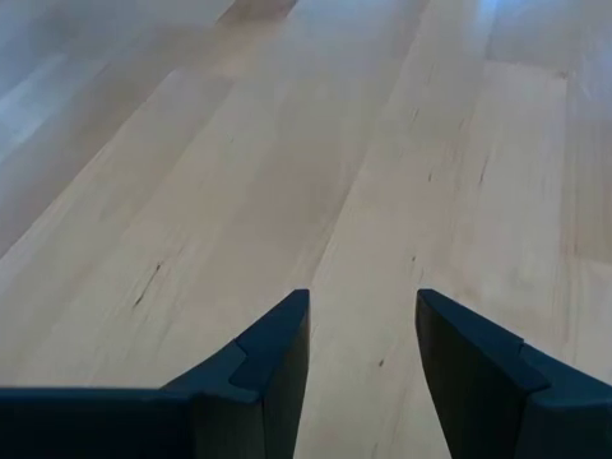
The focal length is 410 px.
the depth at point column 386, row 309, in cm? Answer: Along the camera's viewing axis, point column 386, row 309 is 16.4 cm out.
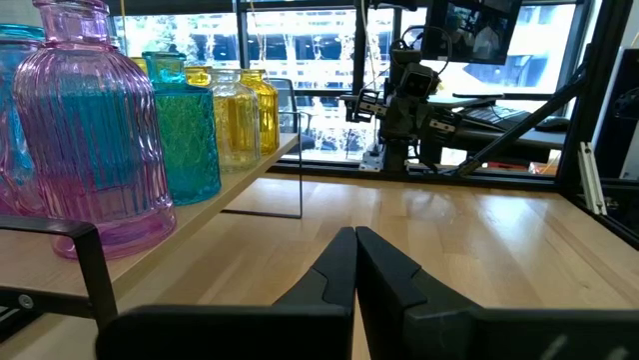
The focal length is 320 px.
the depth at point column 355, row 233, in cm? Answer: Along the camera's viewing axis, point column 355, row 233 is 9.9 cm out.
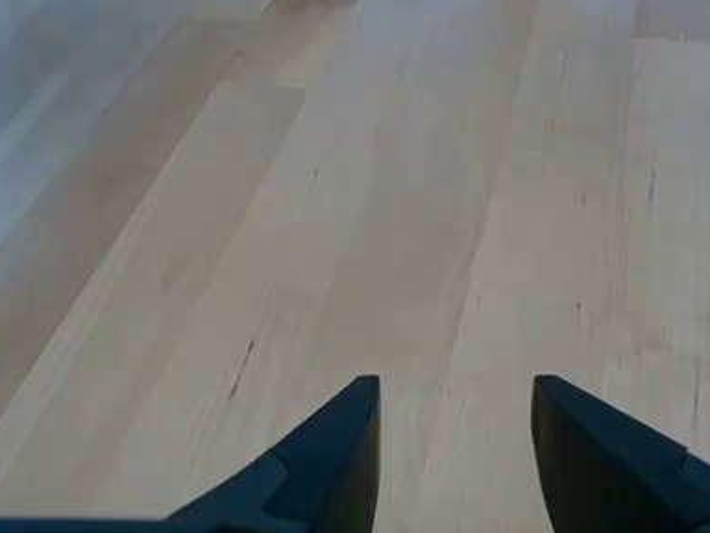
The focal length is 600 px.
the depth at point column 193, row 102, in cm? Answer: Along the camera's viewing axis, point column 193, row 102 is 28.3 cm out.
